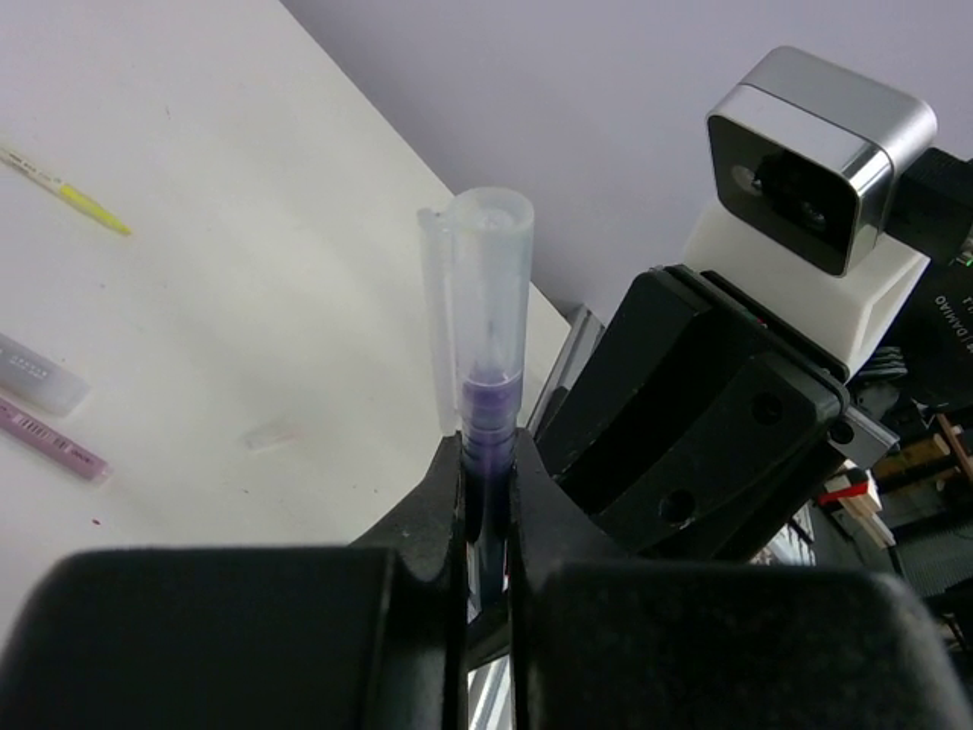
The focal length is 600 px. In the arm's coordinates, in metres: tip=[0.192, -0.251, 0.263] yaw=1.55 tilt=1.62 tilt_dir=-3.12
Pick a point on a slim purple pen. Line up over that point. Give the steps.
Slim purple pen: pixel (19, 425)
Going straight down, the gripper lands at: (154, 676)
Offset right in the picture: about -0.106 m
Offset up in the picture: about 0.092 m
Picture right, in the arm's axes = (cos(yaw), sin(yaw)) = (cos(1.55), sin(1.55)) = (0.021, 1.000)
Picture up, in the arm's axes = (-sin(yaw), cos(yaw)) = (-1.000, 0.021)
Move = offset right * picture right + offset up * picture up = -0.106 * (0.021, 1.000) + 0.092 * (-1.000, 0.021) = (-0.094, -0.104) m
Goal = tip + move = (0.192, -0.251) + (-0.094, -0.104) = (0.098, -0.355) m
Length of the move = sqrt((-0.094)^2 + (-0.104)^2) = 0.140 m
Lined up already (within 0.02 m)? 0.140 >= 0.02, so no
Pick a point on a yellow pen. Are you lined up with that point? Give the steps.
Yellow pen: pixel (72, 196)
Going straight down, the gripper lands at: (154, 676)
Offset right in the picture: about -0.155 m
Offset up in the picture: about 0.257 m
Picture right, in the arm's axes = (cos(yaw), sin(yaw)) = (cos(1.55), sin(1.55)) = (0.021, 1.000)
Picture up, in the arm's axes = (-sin(yaw), cos(yaw)) = (-1.000, 0.021)
Move = offset right * picture right + offset up * picture up = -0.155 * (0.021, 1.000) + 0.257 * (-1.000, 0.021) = (-0.260, -0.150) m
Goal = tip + move = (0.192, -0.251) + (-0.260, -0.150) = (-0.068, -0.401) m
Length of the move = sqrt((-0.260)^2 + (-0.150)^2) = 0.300 m
Lined up (within 0.02 m)? 0.300 >= 0.02, so no
